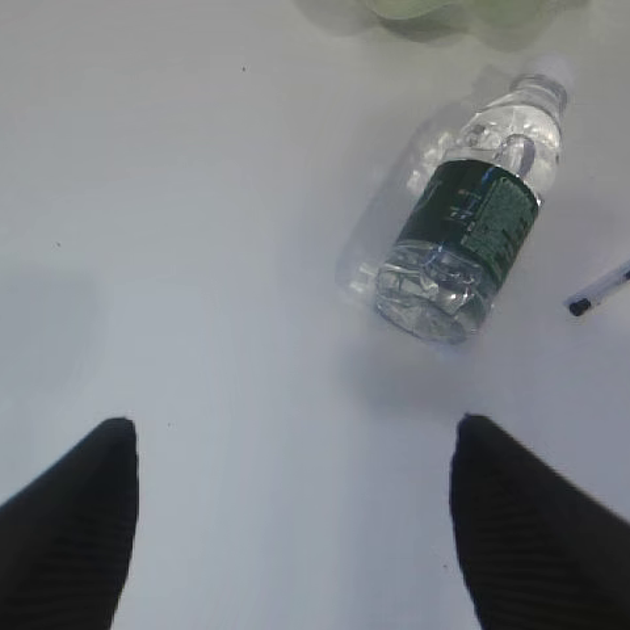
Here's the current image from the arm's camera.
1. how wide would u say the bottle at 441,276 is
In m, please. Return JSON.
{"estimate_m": 0.056}
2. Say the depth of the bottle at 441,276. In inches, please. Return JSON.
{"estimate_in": 12.3}
